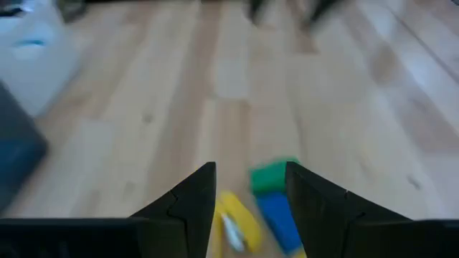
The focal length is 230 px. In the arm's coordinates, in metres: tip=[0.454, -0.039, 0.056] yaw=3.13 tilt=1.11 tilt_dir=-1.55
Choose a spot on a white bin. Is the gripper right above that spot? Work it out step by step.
White bin: pixel (39, 56)
Going straight down, the gripper lands at: (252, 215)
Gap right in the picture: about -0.209 m
Gap up in the picture: about 0.157 m
Picture right, in the arm's axes = (cos(yaw), sin(yaw)) = (cos(3.13), sin(3.13)) = (-1.000, 0.012)
Picture up, in the arm's axes = (-sin(yaw), cos(yaw)) = (-0.012, -1.000)
Move = gap right * picture right + gap up * picture up = -0.209 * (-1.000, 0.012) + 0.157 * (-0.012, -1.000) = (0.207, -0.160) m
New position = tip + move = (0.454, -0.039) + (0.207, -0.160) = (0.661, -0.199) m
Distance to move = sqrt(0.207^2 + (-0.160)^2) = 0.262 m
Lined up (within 0.02 m)? 0.262 >= 0.02, so no
